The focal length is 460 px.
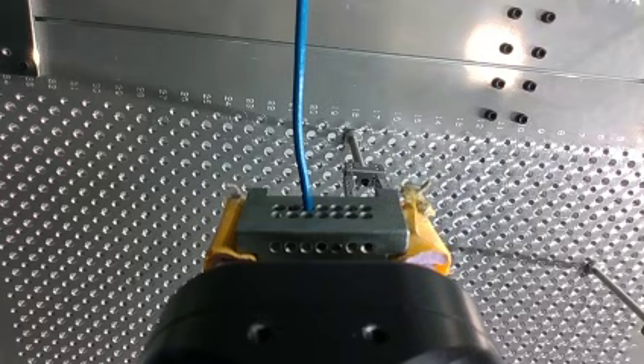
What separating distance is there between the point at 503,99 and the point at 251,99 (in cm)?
24.8

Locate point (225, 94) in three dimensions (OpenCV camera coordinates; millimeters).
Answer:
(-97, -98, 450)

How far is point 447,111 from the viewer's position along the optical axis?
0.455 metres

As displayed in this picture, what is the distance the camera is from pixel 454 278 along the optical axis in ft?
1.742

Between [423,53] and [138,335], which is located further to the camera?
[138,335]

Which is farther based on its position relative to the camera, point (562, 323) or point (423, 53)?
point (562, 323)

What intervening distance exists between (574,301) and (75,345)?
604 millimetres

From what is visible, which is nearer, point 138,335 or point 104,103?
point 104,103

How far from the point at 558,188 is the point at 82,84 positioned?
49.4 cm

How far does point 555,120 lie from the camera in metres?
0.458

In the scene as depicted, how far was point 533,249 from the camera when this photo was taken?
0.514 meters

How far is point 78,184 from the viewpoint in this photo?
484 millimetres

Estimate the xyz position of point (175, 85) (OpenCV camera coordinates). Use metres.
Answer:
(-0.144, -0.106, 0.446)

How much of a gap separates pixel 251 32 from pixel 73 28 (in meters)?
0.164

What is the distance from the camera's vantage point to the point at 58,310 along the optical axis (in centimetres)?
54.4

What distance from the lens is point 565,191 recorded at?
0.488 meters

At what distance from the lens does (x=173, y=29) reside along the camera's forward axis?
1.401ft

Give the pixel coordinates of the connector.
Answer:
(319, 220)
